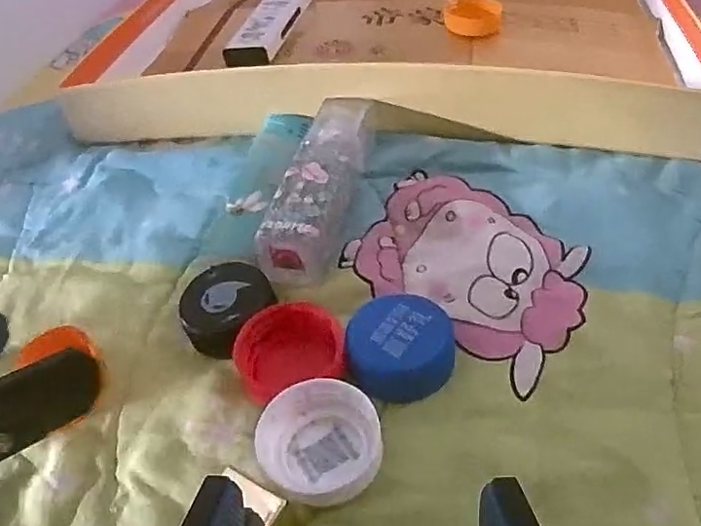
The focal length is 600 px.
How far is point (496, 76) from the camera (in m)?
0.20
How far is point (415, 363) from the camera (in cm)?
15.2
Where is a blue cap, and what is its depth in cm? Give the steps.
Pixel: (401, 351)
Endpoints: (346, 352), (453, 344)
Apparent size = sqrt((453 - 346)**2 + (352 - 344)**2) = 107 px
Physical size ~ 2.8 cm
Distance from the camera = focal length * physical size / apparent size = 600 * 2.8 / 107 = 15.7 cm
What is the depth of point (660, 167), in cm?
21.0
